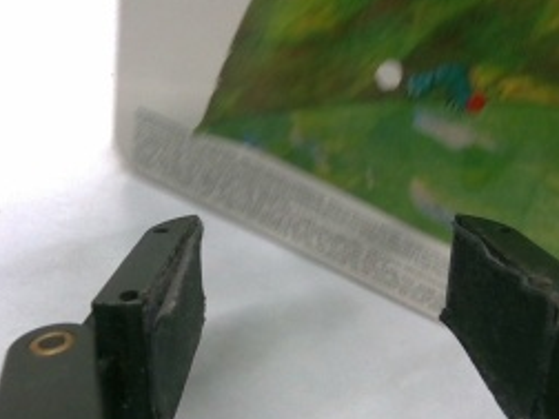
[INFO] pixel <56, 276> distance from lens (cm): 13
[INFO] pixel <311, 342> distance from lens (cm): 13
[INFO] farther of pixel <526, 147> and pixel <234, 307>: pixel <234, 307>
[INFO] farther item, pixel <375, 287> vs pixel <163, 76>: pixel <375, 287>
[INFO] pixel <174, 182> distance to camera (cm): 15
